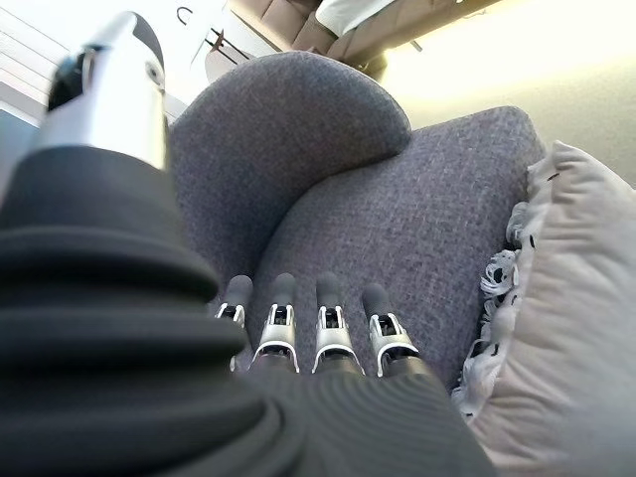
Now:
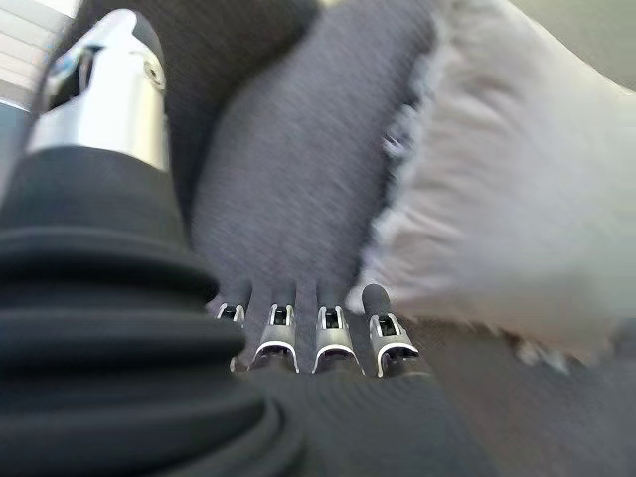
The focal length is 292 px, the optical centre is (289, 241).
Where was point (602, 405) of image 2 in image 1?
out of view
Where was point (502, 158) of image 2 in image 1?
[611, 322]
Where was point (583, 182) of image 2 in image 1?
out of view
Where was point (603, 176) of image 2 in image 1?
out of view
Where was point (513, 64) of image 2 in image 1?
[620, 232]
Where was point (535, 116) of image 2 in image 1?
out of view
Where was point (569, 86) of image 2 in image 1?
out of view
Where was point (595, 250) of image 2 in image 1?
out of view
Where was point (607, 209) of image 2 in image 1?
out of view
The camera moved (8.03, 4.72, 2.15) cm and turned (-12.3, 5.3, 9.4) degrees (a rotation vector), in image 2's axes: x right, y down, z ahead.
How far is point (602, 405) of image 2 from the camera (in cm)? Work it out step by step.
Match in image 1: out of view, so can't triangulate
Depth by eye ≈ 39.8 cm
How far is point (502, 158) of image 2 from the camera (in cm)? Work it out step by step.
Match in image 1: (611, 322)
Lens distortion: too large to triangulate
Depth by eye ≈ 28.0 cm
